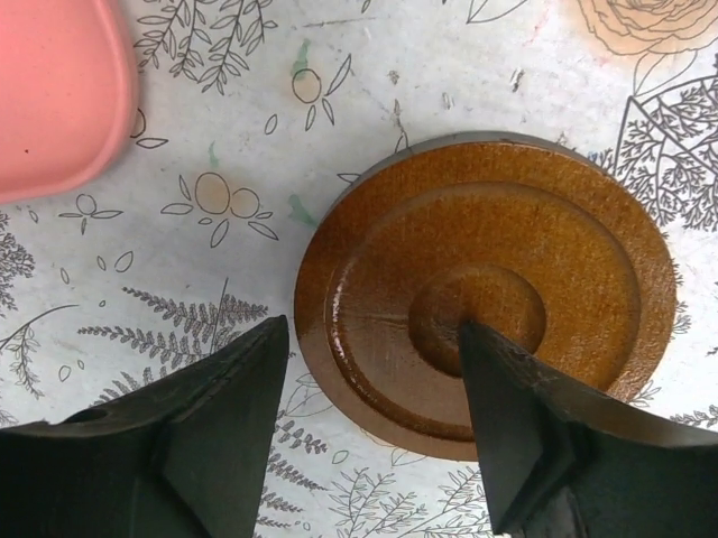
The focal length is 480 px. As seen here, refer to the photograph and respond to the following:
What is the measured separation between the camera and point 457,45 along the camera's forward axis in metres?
0.12

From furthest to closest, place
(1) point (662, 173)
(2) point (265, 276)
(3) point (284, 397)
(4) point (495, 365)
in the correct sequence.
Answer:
(3) point (284, 397) > (2) point (265, 276) > (1) point (662, 173) > (4) point (495, 365)

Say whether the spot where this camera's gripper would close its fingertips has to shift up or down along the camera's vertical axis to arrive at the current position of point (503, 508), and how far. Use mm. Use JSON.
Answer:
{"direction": "down", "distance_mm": 30}

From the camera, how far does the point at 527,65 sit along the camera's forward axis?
12.0 cm

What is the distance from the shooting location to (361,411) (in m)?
0.16

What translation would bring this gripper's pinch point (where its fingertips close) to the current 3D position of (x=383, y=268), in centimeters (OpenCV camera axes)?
(0.2, -2.0, -1.1)

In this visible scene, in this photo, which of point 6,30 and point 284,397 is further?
point 284,397

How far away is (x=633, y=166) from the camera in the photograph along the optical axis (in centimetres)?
12.6

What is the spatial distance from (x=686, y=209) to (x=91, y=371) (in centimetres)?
20.6

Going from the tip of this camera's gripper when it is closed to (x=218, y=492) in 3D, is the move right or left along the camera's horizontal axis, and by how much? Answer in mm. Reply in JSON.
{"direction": "left", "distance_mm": 30}

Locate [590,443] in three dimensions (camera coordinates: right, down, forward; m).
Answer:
(0.029, 0.022, 0.059)

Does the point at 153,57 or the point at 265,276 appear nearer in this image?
the point at 153,57

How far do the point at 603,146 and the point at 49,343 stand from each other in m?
0.20

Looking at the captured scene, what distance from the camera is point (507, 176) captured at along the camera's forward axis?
12.0 cm

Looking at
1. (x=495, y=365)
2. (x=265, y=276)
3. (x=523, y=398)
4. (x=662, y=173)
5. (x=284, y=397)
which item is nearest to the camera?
(x=523, y=398)

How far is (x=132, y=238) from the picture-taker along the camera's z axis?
0.16m

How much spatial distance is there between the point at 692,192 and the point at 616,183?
2.9 centimetres

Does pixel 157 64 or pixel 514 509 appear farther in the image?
pixel 157 64

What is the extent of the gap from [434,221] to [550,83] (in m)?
0.04

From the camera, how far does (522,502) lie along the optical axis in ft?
0.28

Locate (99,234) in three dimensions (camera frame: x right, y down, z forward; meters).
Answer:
(-0.083, -0.011, 0.157)

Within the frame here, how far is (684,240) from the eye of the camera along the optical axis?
13.3cm

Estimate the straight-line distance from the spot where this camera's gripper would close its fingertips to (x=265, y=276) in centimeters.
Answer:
3.9

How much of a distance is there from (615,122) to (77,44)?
143 millimetres

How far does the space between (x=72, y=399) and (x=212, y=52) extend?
14.5cm

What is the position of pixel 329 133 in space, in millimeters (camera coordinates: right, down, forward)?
(-8, -37, 134)

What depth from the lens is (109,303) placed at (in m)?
0.17
